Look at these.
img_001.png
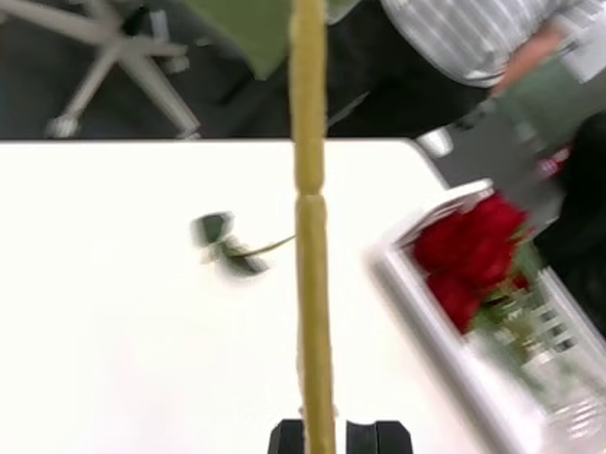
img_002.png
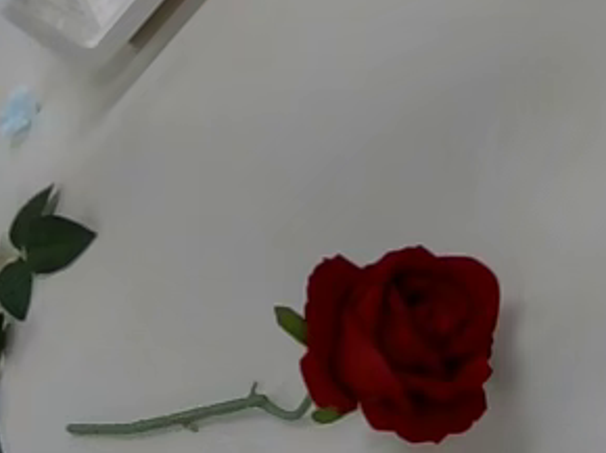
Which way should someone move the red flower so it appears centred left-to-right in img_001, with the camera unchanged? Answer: left
